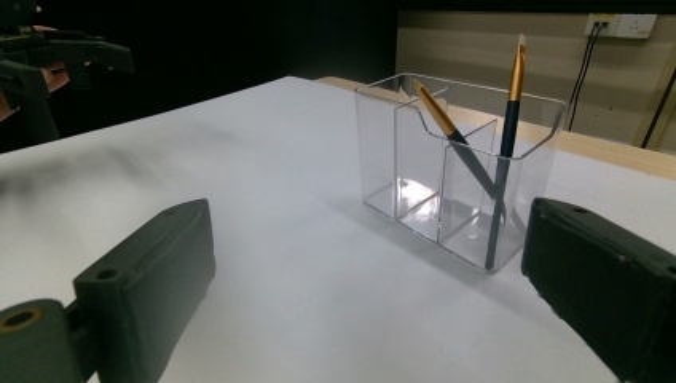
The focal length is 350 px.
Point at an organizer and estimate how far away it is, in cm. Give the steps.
Position in the image: (421, 187)
Opposite edges: (361, 153), (542, 189)
Apparent size = √((542 − 361)² + (189 − 153)²) = 185 px
Physical size ≈ 12.8 cm
Distance = focal length × physical size ÷ apparent size = 350 × 12.8 ÷ 185 = 24.2 cm
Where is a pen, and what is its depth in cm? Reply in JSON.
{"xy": [466, 155], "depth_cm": 19.8}
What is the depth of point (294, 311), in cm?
21.3
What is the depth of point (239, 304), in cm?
22.3
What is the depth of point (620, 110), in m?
1.185
